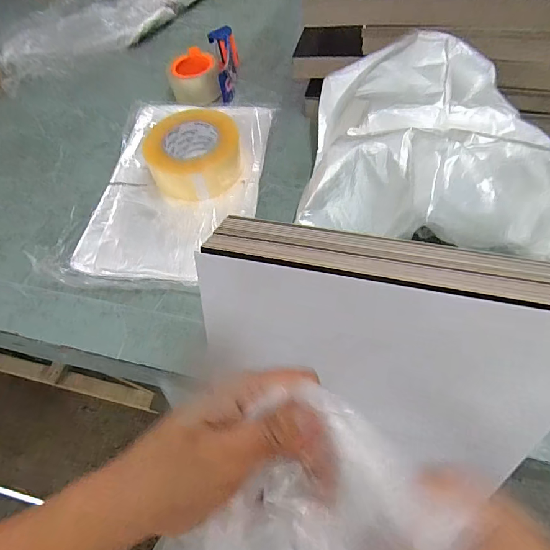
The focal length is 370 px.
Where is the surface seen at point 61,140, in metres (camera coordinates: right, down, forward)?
(-0.376, -0.237, 0.655)

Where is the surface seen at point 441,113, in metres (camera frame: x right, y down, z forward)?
(0.184, -0.178, 0.410)

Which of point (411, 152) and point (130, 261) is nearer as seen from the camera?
point (411, 152)

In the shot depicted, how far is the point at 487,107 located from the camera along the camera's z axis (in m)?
0.40

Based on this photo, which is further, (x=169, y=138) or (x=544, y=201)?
(x=169, y=138)

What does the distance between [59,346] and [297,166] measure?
1.352 ft

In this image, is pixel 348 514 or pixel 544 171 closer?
pixel 348 514

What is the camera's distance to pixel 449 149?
36.3 cm

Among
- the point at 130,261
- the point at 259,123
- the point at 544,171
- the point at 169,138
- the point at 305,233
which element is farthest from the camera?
the point at 259,123

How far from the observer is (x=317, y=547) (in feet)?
0.52

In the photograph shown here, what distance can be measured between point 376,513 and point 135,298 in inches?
14.84

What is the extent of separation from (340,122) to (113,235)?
1.114ft

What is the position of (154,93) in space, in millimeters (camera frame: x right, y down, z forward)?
(-236, -355, 726)

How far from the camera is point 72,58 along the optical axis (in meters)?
0.72

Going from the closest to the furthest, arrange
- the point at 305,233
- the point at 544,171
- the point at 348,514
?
the point at 348,514 < the point at 305,233 < the point at 544,171

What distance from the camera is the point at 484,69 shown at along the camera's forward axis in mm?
440

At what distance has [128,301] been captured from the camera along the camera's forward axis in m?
0.46

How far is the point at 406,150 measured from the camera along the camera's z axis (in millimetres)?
383

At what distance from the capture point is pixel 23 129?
2.251 ft

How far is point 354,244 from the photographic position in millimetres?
293

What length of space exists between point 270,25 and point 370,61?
1.416ft

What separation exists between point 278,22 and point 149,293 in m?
0.69

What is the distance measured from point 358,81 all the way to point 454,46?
0.12 metres
